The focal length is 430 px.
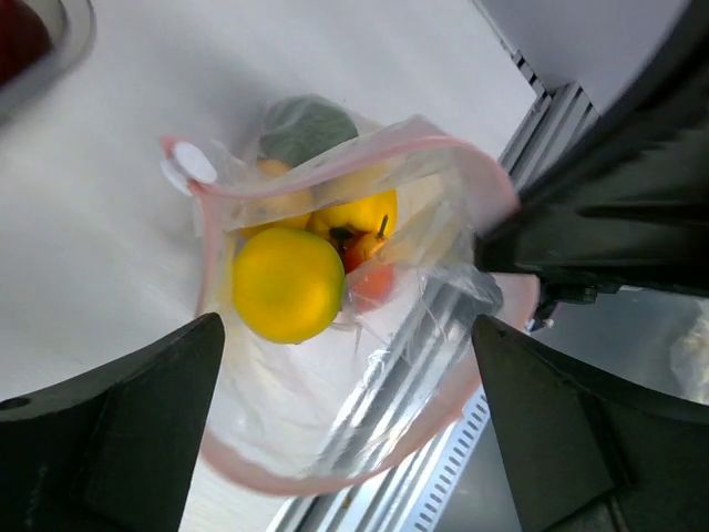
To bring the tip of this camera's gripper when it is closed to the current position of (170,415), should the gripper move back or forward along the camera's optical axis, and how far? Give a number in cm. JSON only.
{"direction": "back", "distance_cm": 4.5}

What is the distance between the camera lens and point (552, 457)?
0.09m

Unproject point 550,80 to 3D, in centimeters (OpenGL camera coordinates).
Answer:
(28.9, 28.3, -63.8)

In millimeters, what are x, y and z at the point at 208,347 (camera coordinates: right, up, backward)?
(-45, -24, -131)

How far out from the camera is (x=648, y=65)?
0.14m

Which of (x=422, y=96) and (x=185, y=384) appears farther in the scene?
(x=422, y=96)

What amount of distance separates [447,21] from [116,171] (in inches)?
16.24

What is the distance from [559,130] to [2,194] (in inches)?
25.00

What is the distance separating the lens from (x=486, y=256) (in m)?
0.15

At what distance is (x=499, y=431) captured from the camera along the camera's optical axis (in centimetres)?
12.3

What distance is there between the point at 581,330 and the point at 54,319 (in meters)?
0.61

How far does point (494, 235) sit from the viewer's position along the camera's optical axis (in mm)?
149

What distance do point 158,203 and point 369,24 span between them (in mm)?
294

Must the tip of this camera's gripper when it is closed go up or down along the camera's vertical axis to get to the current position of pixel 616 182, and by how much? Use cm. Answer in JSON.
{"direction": "up", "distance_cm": 4.6}

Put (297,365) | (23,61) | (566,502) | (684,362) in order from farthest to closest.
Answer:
(684,362) → (297,365) → (23,61) → (566,502)

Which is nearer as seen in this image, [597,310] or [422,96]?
[422,96]

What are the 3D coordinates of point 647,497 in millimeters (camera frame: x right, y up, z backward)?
(43, -34, -63)

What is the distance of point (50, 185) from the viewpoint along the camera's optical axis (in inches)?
12.41

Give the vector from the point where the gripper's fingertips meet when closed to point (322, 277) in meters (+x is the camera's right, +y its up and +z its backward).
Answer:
(-0.019, 0.014, -0.127)

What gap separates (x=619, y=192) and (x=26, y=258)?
362 millimetres

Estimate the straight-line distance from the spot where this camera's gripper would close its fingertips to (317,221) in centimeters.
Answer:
20.1

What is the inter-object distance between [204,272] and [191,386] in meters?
0.26

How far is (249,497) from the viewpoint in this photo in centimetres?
37.4

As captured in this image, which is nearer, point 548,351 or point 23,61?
point 548,351

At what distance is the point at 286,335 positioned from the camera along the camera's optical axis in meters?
0.28

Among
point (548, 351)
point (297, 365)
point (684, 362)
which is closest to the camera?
point (548, 351)

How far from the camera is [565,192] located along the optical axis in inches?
5.31
